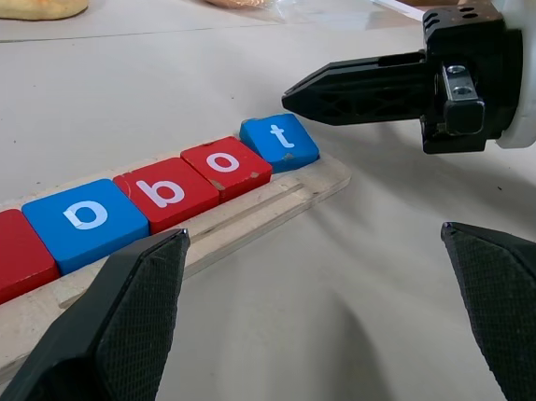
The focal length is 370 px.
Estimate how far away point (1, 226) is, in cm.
11.9
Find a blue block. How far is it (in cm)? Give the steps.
Location: (74, 228)
Edge pixels: (43, 241), (128, 198)
Apparent size = √((128 − 43)² + (241 − 198)²) = 95 px
Physical size ≈ 3.1 cm
Distance from the camera = focal length × physical size ÷ apparent size = 370 × 3.1 ÷ 95 = 12.1 cm
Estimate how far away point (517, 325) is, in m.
0.071
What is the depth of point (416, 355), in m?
0.133
